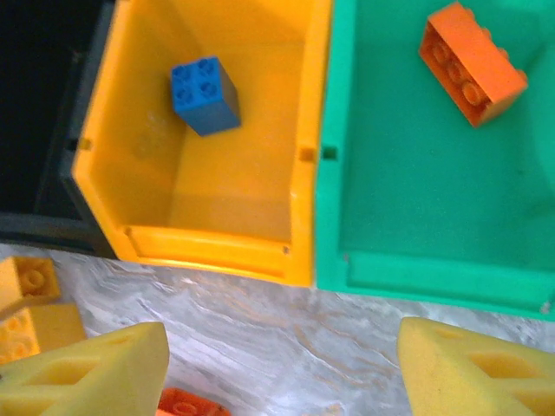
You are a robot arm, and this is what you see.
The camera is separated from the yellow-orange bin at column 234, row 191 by 9 in.
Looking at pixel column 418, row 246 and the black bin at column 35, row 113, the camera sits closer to pixel column 418, row 246.
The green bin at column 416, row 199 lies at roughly 8 in from the camera.
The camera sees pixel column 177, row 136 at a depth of 9 in.
